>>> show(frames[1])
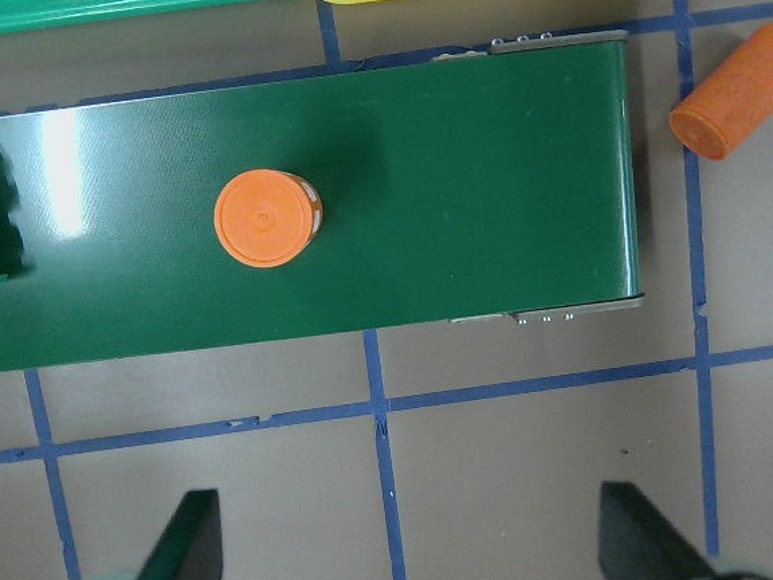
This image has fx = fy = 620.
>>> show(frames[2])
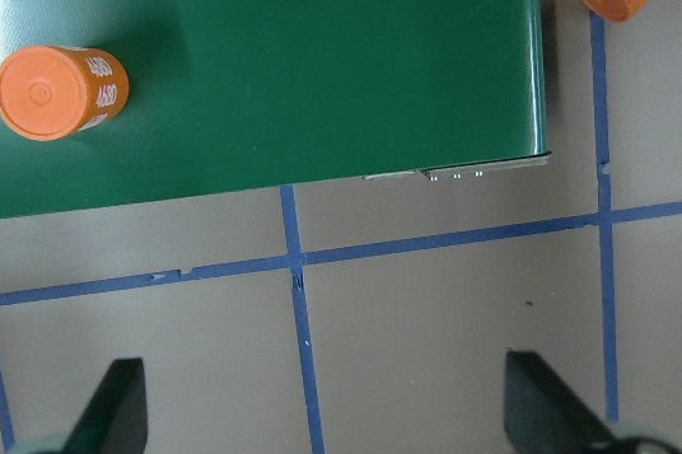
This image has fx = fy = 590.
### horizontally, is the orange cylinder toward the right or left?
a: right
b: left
b

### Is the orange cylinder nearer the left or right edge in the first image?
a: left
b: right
a

